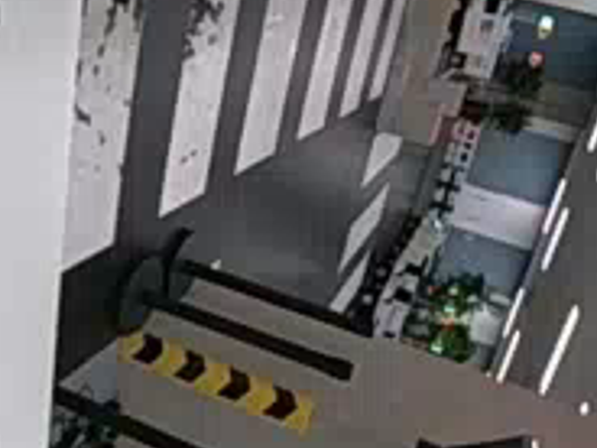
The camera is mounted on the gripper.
1. Of pixel (x=115, y=228) and pixel (x=231, y=141), which lies nearer to the camera?
Pixel (x=115, y=228) is closer to the camera.
2. Depth estimate for pixel (x=355, y=284), please. Round it.
I'd say 28 feet.
3. how far away is pixel (x=180, y=92) from the camera in this shot
Round it.
8 feet, roughly.
4. What distance separates pixel (x=433, y=248) from the camera? Round it.
It's 41 feet away.
5. I'd like the distance from the camera to pixel (x=358, y=219). Round it.
I'd estimate 24 feet.
6. Could you estimate how far pixel (x=536, y=332) is from the camera? Round it.
34 feet or so.
